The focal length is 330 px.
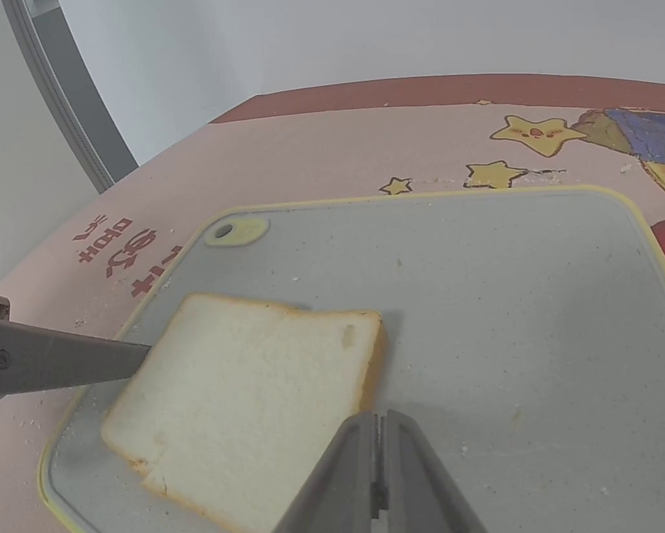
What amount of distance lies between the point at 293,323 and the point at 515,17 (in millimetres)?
377

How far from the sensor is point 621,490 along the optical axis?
0.057 meters

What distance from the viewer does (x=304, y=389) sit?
10.2 centimetres

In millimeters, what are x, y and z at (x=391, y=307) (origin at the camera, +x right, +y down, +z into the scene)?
(23, 16, 129)

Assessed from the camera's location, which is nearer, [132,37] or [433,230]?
[433,230]

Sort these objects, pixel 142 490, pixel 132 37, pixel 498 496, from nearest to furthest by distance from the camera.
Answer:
pixel 498 496
pixel 142 490
pixel 132 37

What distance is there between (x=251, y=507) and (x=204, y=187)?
0.276 meters

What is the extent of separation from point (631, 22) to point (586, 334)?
1.125 feet

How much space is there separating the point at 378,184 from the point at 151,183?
303 mm

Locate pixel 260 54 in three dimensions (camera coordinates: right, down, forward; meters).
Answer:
(-0.132, -0.356, 0.506)

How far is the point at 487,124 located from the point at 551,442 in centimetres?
23.0

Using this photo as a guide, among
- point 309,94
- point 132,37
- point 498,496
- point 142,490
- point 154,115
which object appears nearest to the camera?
point 498,496

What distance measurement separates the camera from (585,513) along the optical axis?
0.190 feet

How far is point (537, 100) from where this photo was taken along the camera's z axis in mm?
238

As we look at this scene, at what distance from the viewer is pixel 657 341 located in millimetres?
77

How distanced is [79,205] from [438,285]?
0.493 meters

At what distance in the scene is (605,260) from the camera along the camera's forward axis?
10.7 cm

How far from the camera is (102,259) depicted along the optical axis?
264 mm

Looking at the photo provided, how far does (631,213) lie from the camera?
117 millimetres

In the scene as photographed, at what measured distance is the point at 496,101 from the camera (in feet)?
0.849

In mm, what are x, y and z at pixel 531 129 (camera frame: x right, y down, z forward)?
(143, -100, 204)

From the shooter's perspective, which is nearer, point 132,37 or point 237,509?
point 237,509

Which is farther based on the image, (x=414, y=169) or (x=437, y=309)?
(x=414, y=169)
